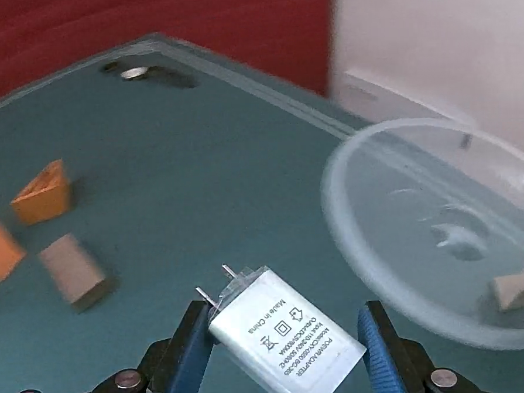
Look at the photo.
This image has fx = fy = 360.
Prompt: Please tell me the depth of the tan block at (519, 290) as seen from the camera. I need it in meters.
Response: approximately 0.207 meters

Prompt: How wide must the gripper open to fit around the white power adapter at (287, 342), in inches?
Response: approximately 1.1 inches

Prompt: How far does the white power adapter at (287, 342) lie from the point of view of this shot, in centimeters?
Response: approximately 10.1 centimeters

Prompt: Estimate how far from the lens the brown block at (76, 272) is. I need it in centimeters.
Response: approximately 20.6 centimeters

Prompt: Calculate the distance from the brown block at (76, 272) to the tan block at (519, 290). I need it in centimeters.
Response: approximately 29.5 centimeters

